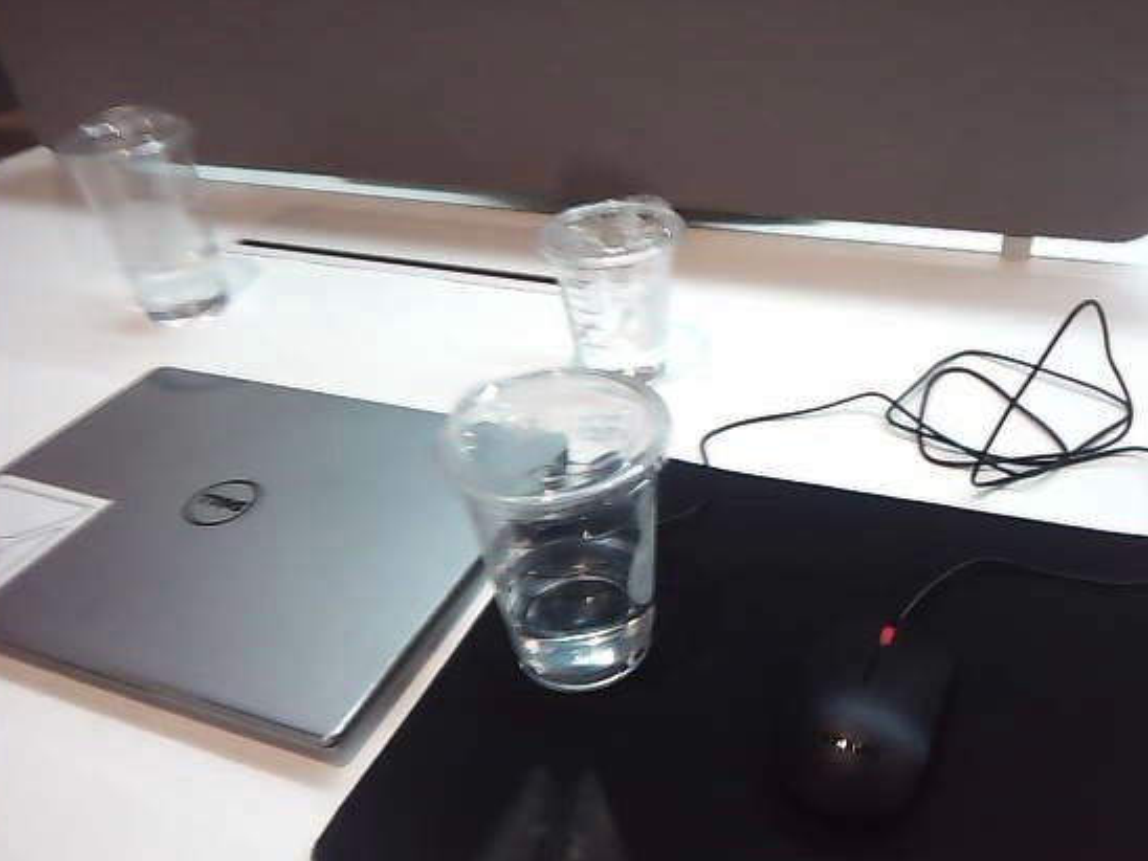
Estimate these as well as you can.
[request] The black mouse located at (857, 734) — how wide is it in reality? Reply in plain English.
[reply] About 0.053 m across.
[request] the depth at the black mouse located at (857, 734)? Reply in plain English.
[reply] That's 0.364 m.
